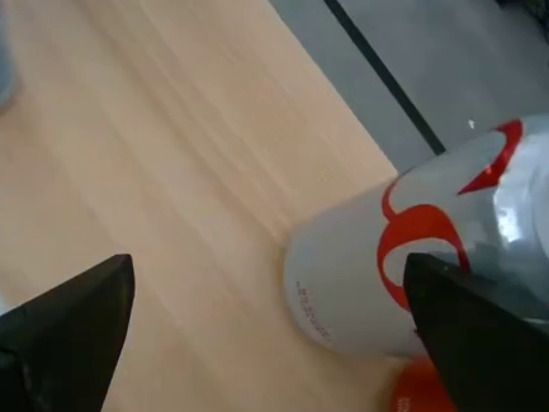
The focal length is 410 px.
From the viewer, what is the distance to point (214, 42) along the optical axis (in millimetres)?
214

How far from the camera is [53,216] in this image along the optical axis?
0.161 metres

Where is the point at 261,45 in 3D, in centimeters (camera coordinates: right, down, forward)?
(-0.8, -8.9, 22.7)

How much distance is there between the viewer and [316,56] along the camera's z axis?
163.2 centimetres

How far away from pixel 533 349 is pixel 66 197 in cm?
16.2

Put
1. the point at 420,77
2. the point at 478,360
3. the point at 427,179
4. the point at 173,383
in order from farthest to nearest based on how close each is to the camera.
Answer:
the point at 420,77, the point at 173,383, the point at 427,179, the point at 478,360

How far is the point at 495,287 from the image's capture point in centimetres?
8.7

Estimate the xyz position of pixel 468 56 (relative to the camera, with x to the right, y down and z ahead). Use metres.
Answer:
(0.919, -0.714, 2.058)

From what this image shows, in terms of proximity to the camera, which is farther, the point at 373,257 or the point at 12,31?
the point at 12,31

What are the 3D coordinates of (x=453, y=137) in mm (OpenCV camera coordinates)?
(755, -291, 1831)

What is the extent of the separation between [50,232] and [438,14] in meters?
2.290

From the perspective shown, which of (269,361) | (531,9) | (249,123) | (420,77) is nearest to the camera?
(269,361)

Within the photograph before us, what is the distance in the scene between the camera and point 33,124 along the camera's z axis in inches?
6.40

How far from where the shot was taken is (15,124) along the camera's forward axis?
0.524 ft

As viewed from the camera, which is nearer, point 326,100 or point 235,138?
point 235,138

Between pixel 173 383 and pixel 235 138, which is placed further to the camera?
pixel 235 138

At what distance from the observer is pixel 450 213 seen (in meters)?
0.112

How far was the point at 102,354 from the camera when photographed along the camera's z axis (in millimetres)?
84

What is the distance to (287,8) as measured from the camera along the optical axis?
164.2cm

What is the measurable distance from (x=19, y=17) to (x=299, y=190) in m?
0.153

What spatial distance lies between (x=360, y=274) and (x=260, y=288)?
0.064 metres

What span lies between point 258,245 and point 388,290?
0.079 m

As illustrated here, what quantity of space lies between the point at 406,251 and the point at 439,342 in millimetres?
32
